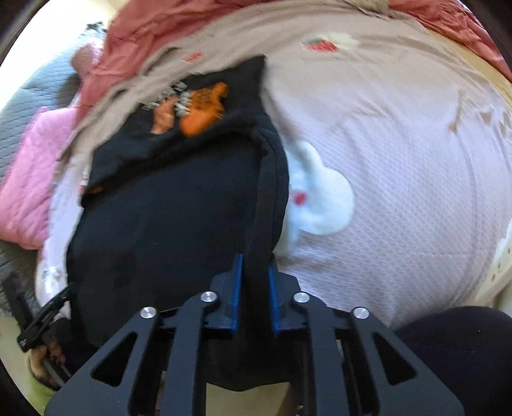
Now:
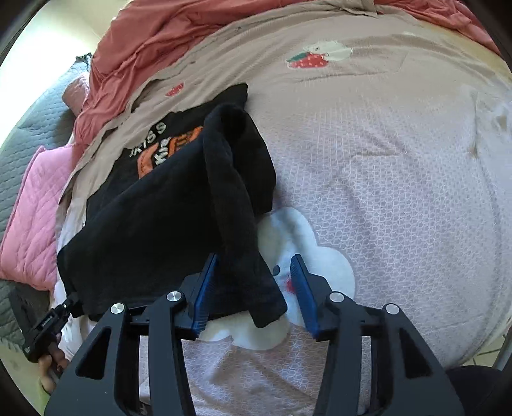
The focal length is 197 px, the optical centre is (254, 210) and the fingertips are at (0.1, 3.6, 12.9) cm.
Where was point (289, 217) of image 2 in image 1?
[299, 147]
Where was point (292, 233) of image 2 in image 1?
[302, 158]
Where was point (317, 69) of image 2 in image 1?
[327, 53]
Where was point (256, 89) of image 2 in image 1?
[273, 61]
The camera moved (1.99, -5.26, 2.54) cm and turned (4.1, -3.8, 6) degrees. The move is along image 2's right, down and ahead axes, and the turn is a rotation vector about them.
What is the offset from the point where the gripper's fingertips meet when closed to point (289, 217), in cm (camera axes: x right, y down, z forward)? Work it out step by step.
In image 1: (299, 147)
Lens distortion: too large to triangulate
Depth ≈ 14.0 cm
Right of the camera = (x - centre x) · depth / focal length = (289 - 254) · 14.0 / 197 = 2.5 cm
Down from the camera = (y - centre y) · depth / focal length = (217 - 210) · 14.0 / 197 = 0.5 cm
Offset = (right, down, depth) - fingertips = (2.5, 0.5, 14.0) - (0.1, 3.6, 12.9) = (2.4, -3.1, 1.1) cm
Between the fingers? no
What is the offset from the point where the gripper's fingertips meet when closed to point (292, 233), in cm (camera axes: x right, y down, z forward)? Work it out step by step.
In image 1: (302, 158)
Lens distortion: small
Corrected for the turn = (302, 158) rotated by (-4.1, 3.8, -6) degrees = (310, 167)
Shift in y = 167 - 233 = -66 px
Pixels from centre = 167 - 210 = -43 px
Depth = (focal length · move down - pixels from centre · move ahead) / shift = (197 · (-5.26) - (-43) · 2.54) / (-66) = (-1036.22 - (-109.22)) / (-66) = -927 / (-66) = 14.0 cm
Right of the camera = (x - centre x) · depth / focal length = (292 - 254) · 14.0 / 197 = 2.7 cm
Down from the camera = (y - centre y) · depth / focal length = (233 - 210) · 14.0 / 197 = 1.6 cm
Offset = (right, down, depth) - fingertips = (2.7, 1.6, 14.0) - (0.1, 3.6, 12.9) = (2.6, -2.0, 1.1) cm
Between the fingers? no
